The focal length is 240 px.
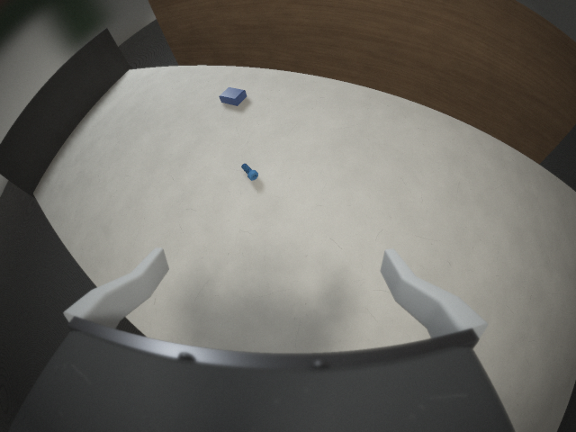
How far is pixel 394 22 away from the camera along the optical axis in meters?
0.416

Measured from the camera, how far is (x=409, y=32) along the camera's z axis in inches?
16.58

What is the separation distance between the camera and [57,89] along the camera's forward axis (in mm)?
421

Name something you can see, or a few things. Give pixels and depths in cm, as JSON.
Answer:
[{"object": "block", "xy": [233, 96], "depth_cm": 41.6}, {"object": "bolt", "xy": [251, 174], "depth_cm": 33.8}]

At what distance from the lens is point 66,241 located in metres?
0.357

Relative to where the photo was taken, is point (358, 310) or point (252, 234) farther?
point (252, 234)

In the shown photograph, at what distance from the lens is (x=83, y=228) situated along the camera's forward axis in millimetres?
363

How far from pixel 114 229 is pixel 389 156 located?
1.586 feet

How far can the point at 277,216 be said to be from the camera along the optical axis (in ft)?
1.058

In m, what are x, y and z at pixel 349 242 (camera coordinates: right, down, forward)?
(0.079, 0.034, 0.296)

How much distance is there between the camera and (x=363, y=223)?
30.4 cm

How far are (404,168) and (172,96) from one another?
535 mm

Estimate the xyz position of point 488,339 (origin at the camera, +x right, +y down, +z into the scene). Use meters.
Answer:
(0.272, 0.168, 0.212)

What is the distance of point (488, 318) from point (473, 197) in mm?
185

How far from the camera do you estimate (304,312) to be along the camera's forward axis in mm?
267

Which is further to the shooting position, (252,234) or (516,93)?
(516,93)

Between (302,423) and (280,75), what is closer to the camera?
(302,423)

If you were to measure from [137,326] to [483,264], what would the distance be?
0.510m
